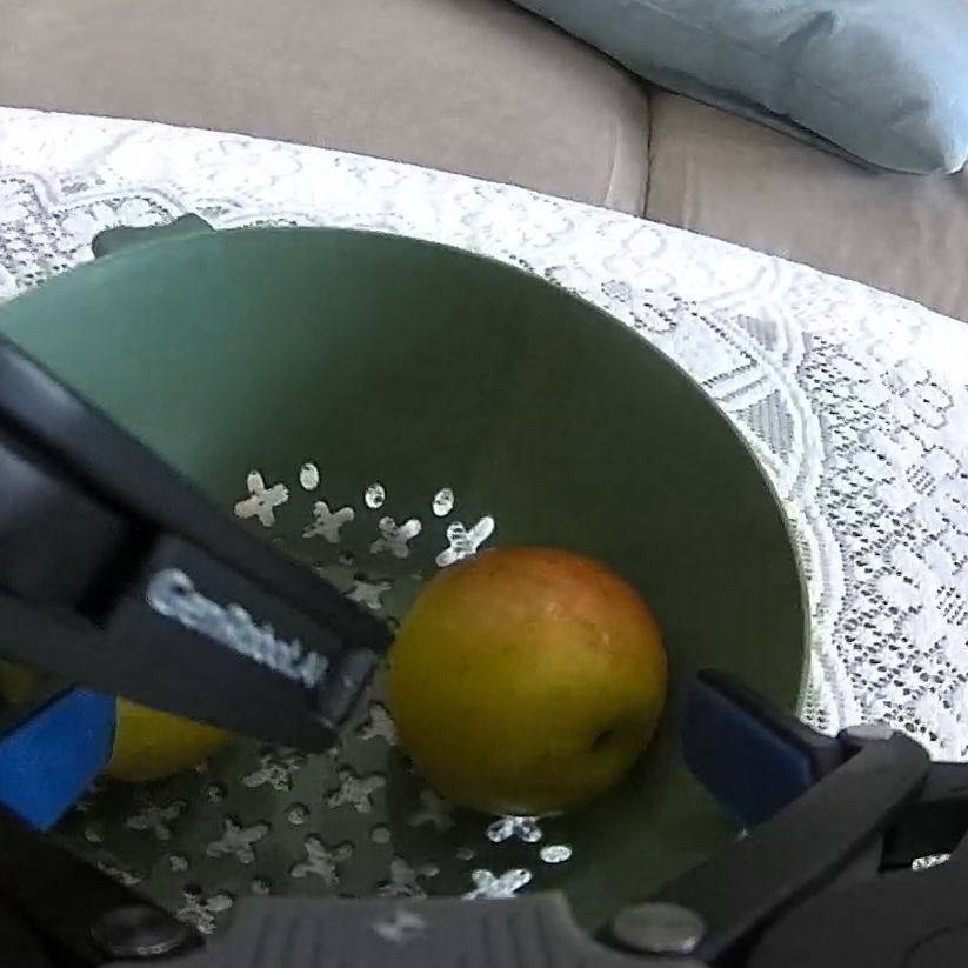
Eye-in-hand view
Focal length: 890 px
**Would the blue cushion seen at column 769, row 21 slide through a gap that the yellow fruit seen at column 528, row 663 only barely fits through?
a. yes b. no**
b.

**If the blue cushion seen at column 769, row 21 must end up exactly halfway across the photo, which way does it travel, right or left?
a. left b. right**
a.

